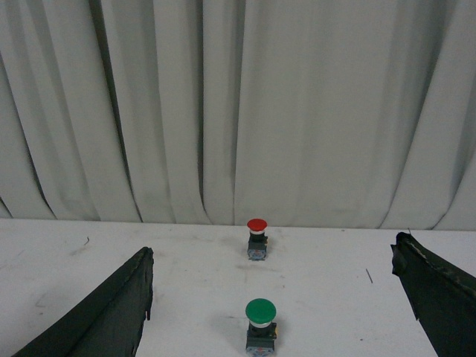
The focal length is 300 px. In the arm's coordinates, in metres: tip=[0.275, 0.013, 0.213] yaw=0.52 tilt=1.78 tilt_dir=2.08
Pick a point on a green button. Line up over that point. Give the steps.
Green button: at (261, 320)
Going straight down, the gripper lands: below the image
Error right in the image ≈ 0.016 m
Error up in the image ≈ 0.190 m
Image right, in the arm's axes = (cos(yaw), sin(yaw)) = (cos(0.52), sin(0.52)) = (0.868, 0.497)
Image up, in the arm's axes = (-sin(yaw), cos(yaw)) = (-0.497, 0.868)
Move = error right × image right + error up × image up = 0.016 × (0.868, 0.497) + 0.190 × (-0.497, 0.868) = (-0.081, 0.173) m
Goal = tip + move = (0.275, 0.013) + (-0.081, 0.173) = (0.194, 0.186) m
Distance to move = √((-0.081)² + 0.173²) = 0.191 m
Lined up before moving (within 0.02 m)? 0.191 ≥ 0.02, so no
